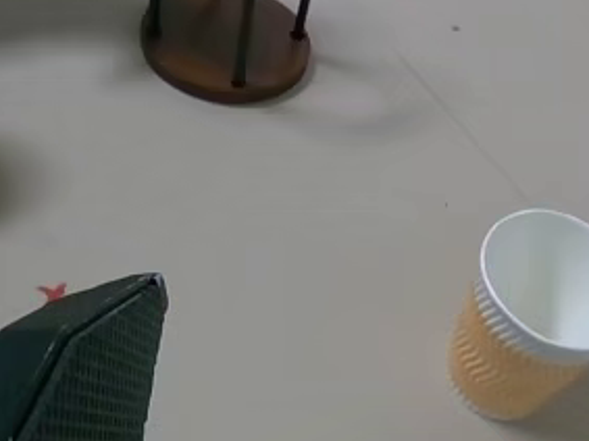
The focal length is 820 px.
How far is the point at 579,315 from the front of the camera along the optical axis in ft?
1.148

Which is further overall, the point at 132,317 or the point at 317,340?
the point at 317,340

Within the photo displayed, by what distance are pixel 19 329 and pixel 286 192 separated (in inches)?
14.33

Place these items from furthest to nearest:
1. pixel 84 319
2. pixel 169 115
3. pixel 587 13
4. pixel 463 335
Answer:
pixel 587 13 → pixel 169 115 → pixel 463 335 → pixel 84 319

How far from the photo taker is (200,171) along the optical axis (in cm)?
44.1

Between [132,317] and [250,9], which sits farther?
[250,9]

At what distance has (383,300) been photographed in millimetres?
410

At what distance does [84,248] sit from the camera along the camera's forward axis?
39.8 centimetres

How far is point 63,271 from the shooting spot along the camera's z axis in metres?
0.388

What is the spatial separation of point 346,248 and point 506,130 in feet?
0.493

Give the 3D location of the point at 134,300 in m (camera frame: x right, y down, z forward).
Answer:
(-0.018, 0.009, 0.093)

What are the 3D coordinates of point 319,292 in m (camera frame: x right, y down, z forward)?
(0.013, 0.036, 0.407)

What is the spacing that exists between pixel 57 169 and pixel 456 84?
253 millimetres

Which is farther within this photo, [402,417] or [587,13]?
[587,13]

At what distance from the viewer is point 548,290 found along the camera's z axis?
0.360 meters

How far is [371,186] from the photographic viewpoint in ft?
1.499

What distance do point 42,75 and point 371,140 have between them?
18.7 centimetres

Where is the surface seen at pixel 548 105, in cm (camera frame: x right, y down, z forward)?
(16.8, -7.6, 52.8)

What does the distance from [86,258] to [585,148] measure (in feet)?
1.022

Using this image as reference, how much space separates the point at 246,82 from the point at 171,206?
9.7cm

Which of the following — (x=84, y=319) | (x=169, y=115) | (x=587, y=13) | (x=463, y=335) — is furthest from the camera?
(x=587, y=13)

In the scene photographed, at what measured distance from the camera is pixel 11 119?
439mm

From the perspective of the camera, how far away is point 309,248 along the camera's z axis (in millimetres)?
423
